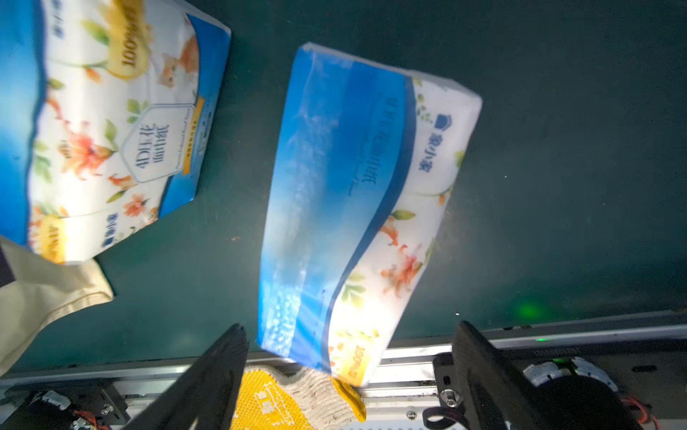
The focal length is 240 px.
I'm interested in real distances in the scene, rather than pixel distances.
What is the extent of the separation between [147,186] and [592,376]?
1.172ft

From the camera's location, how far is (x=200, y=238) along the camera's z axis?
220 mm

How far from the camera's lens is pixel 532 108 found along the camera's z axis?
6.02 inches

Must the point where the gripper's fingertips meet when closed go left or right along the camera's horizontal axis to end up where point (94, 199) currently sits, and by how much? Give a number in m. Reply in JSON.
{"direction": "left", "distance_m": 0.121}

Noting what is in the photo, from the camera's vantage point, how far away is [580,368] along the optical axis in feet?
0.651

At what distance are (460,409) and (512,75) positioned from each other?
26.9 centimetres

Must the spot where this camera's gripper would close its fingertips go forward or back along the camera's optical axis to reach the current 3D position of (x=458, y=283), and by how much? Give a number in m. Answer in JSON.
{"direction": "forward", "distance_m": 0.102}

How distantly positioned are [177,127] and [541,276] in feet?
0.898

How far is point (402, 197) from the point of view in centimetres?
8.9

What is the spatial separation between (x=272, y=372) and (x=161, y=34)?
0.265m

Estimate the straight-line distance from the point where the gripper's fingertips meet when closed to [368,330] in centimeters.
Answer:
1.8

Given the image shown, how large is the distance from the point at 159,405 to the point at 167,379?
1.032ft

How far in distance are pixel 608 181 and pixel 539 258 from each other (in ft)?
0.207

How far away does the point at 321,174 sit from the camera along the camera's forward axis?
0.300 ft

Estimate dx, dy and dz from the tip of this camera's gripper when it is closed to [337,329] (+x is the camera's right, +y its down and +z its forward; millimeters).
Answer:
(-3, 2, 16)

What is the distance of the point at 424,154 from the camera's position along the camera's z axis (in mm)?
84

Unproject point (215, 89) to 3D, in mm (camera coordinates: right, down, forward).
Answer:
(-90, -77, 170)

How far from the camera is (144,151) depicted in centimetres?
13.0

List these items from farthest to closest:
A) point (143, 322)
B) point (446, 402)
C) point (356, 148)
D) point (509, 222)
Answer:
point (143, 322), point (446, 402), point (509, 222), point (356, 148)

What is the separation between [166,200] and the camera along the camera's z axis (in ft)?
0.550

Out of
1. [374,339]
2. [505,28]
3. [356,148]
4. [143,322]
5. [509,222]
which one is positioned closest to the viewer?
[356,148]

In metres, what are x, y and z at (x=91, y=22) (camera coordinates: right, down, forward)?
(-0.093, -0.064, 0.089)

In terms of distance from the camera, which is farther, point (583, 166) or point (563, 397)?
point (563, 397)

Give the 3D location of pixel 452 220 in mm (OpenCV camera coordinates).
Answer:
(83, 9, 182)

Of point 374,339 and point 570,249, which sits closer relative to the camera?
point 374,339

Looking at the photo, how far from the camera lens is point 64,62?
0.092 m

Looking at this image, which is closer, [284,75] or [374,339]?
[374,339]
